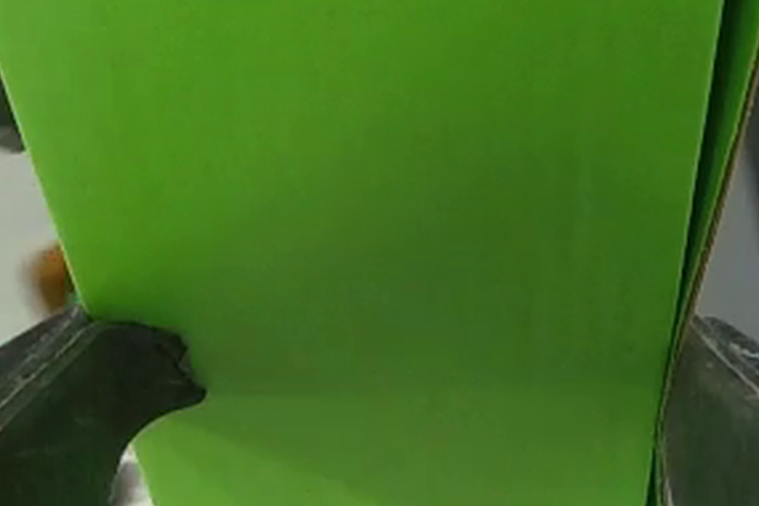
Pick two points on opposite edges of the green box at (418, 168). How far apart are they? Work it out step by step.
Physical span ≈ 8.4 cm
Edge pixels: (68, 254), (748, 88)
Apparent span = √((748 − 68)² + (254 − 88)²) = 700 px
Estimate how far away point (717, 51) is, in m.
0.110
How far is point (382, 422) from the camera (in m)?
0.149
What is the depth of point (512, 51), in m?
0.107
